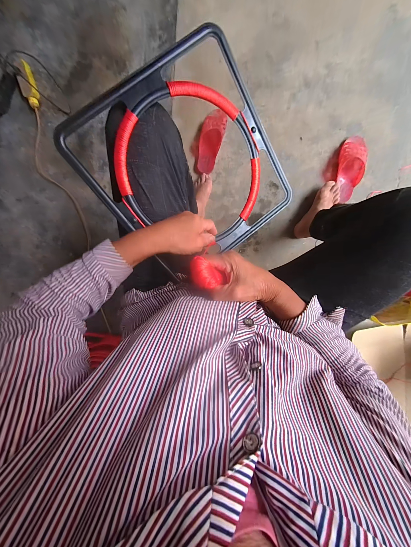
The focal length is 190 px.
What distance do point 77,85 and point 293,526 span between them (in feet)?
4.581

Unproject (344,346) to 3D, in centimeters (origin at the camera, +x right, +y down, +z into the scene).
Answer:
(22.2, 11.6, 29.7)

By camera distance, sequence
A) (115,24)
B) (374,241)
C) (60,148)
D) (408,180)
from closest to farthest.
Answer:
(60,148)
(374,241)
(408,180)
(115,24)

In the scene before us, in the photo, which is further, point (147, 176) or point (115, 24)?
point (115, 24)

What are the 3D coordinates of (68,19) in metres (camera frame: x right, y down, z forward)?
(-0.588, -1.091, 0.800)

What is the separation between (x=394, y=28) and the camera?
25.00 inches

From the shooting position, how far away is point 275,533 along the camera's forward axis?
0.117 metres

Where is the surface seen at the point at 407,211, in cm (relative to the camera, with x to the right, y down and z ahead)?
(31.2, -9.6, 28.8)

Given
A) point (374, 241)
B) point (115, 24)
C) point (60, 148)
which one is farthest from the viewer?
point (115, 24)

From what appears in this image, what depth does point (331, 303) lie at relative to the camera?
343mm

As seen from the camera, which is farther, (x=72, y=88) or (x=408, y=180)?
(x=72, y=88)

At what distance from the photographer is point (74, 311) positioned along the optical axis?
0.267 metres

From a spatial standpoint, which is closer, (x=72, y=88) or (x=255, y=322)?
(x=255, y=322)

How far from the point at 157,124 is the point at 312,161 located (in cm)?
66.5

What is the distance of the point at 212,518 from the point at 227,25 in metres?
1.244

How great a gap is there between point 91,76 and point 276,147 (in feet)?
2.810

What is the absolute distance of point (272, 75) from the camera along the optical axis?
0.699 meters

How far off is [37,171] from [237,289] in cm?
109.1

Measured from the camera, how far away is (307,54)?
0.679m

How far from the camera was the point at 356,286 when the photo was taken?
1.080 ft

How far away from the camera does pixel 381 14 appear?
2.109 ft

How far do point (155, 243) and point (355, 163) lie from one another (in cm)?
79.1

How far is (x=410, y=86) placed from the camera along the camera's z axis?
62.7 cm
